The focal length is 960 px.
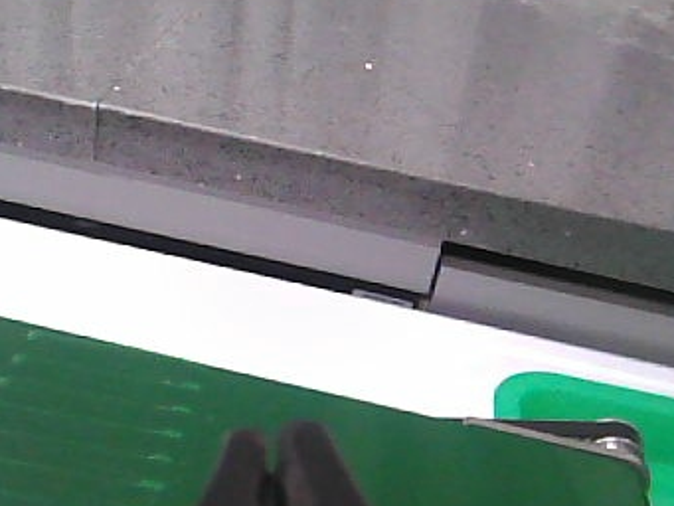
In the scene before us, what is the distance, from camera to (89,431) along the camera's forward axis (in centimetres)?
36.7

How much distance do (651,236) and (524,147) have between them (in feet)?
0.318

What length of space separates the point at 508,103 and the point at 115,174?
0.263 meters

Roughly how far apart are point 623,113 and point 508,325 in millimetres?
183

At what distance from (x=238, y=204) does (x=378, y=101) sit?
117 millimetres

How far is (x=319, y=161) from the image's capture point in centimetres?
54.2

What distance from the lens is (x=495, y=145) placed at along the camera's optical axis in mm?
589

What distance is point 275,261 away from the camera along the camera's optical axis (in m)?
0.588

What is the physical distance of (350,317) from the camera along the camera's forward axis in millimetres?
564

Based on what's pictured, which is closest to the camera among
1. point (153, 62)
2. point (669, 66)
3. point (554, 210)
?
point (554, 210)

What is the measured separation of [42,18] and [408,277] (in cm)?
29.6

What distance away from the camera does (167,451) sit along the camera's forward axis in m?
0.365

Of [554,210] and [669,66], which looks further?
[669,66]

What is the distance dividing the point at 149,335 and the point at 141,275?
0.054 metres

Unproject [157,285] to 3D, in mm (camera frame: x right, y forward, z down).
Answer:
(-105, 560, 19)

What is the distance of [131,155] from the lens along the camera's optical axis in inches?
21.89

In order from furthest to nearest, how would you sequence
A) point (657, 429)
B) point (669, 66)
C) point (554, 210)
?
point (669, 66) → point (554, 210) → point (657, 429)

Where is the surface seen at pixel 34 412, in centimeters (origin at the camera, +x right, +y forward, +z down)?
(-11.7, 37.0, 6.1)

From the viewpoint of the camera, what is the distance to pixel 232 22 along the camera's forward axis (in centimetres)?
68.5

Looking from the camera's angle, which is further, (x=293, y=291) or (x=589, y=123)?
(x=589, y=123)

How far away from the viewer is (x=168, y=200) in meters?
0.572

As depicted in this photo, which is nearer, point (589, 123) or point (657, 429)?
point (657, 429)

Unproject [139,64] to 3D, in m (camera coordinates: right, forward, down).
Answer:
(-0.124, 0.601, -0.119)
